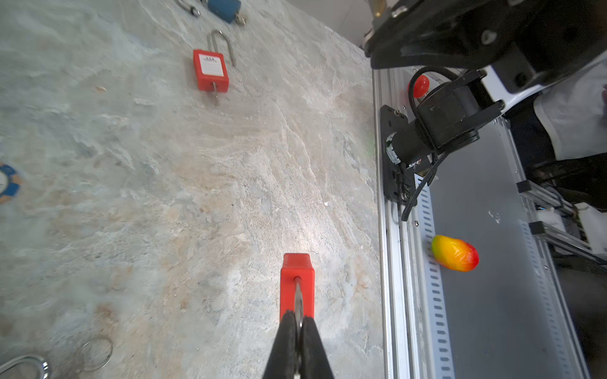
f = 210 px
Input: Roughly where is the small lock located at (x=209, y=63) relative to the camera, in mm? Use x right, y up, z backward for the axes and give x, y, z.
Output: (-111, 171, -282)
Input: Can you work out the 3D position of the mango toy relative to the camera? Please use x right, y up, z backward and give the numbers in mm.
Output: (265, -81, -343)
